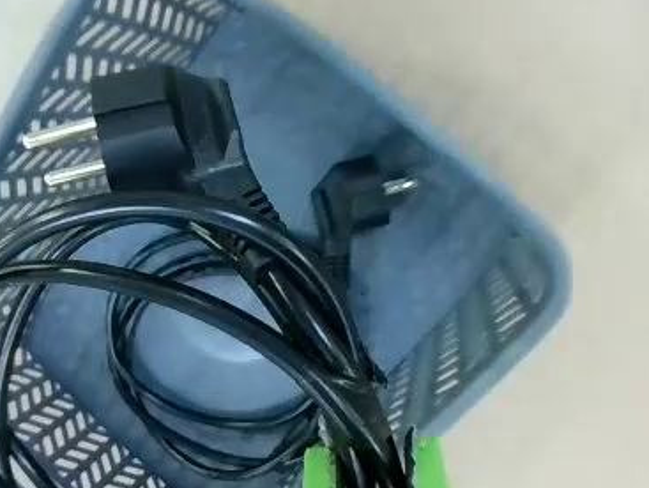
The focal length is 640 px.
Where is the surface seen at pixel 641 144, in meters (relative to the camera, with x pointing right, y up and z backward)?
(0.169, 0.055, -0.313)

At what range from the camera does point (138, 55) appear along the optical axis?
305mm

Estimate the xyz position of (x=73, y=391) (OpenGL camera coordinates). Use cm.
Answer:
(-17.4, -10.2, -41.5)

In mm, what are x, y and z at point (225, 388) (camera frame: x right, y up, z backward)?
(-61, -89, -389)

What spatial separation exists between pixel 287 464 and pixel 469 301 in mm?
147

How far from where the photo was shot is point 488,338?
24.9 centimetres

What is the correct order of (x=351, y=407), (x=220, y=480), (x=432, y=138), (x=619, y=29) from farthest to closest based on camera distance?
1. (x=220, y=480)
2. (x=619, y=29)
3. (x=432, y=138)
4. (x=351, y=407)

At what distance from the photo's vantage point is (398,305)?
35.3 cm

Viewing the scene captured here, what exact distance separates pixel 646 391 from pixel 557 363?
58mm

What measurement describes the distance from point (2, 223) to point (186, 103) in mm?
210

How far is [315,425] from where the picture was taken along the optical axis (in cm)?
35.7

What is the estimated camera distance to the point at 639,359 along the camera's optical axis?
1.086ft

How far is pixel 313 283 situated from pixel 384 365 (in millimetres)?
234

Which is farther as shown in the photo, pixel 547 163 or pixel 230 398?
pixel 230 398

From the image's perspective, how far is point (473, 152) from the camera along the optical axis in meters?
0.34

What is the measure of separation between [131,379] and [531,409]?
24.7 cm

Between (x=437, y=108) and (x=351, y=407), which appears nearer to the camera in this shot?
(x=351, y=407)

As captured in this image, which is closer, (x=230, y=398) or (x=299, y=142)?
(x=299, y=142)

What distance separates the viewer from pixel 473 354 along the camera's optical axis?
253mm

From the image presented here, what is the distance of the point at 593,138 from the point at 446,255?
102 millimetres

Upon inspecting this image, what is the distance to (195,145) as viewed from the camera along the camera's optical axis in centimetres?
13.9

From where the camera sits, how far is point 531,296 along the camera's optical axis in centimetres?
23.6

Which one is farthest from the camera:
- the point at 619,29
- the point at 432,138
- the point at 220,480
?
the point at 220,480
